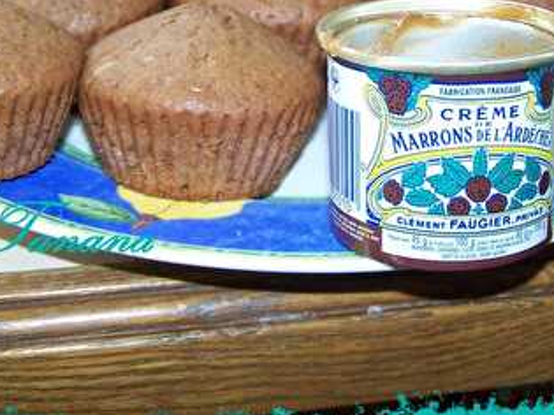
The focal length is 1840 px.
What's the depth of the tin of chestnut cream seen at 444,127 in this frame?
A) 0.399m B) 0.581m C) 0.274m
A)
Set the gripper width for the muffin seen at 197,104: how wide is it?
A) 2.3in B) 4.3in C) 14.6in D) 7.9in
A)
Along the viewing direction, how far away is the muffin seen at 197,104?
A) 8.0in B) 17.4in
B)
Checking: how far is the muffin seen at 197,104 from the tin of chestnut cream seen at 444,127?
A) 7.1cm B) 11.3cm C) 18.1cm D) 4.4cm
A)
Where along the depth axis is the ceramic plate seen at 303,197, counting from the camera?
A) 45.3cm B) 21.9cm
A)
